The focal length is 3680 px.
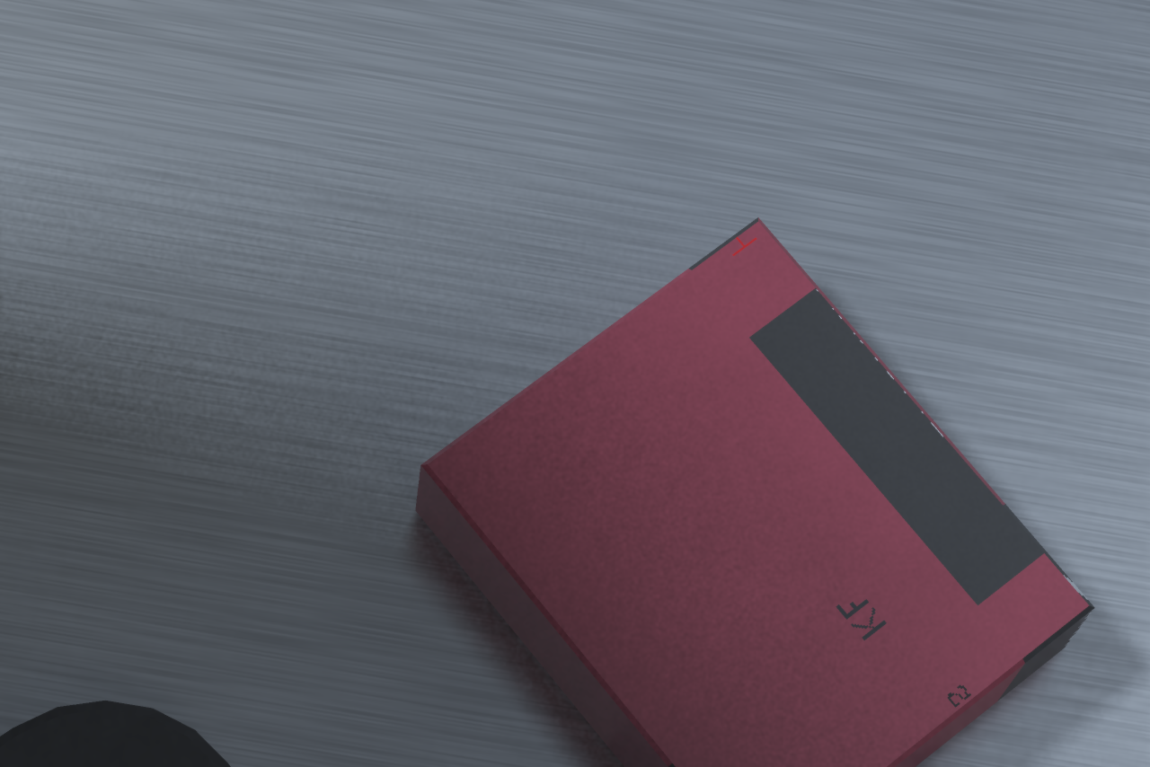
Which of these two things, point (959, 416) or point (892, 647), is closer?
point (892, 647)

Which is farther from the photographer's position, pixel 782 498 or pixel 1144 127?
pixel 1144 127

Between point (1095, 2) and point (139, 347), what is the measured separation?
18.7 cm

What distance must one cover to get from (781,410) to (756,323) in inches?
0.63

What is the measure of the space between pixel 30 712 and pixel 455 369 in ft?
0.311

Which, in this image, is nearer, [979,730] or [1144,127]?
[979,730]

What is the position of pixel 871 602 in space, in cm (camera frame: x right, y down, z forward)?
(4.9, 3.6, 60.8)

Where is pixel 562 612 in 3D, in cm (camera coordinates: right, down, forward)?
(-0.2, 3.8, 60.3)

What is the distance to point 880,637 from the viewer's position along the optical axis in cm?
60.6

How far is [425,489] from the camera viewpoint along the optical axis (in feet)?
2.028

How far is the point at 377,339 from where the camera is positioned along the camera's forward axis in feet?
2.116

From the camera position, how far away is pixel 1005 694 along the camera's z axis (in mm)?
631

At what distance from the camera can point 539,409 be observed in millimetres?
615

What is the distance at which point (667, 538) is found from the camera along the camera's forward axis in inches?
23.97

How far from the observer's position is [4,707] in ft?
2.027

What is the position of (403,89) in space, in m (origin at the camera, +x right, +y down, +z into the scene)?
(-0.031, -0.053, 0.661)

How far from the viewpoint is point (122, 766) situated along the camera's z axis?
1.988 ft

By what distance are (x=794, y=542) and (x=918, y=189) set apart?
0.084 metres

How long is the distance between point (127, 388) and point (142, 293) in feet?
0.059

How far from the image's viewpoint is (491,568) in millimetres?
614

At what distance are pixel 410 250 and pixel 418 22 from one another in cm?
4.4
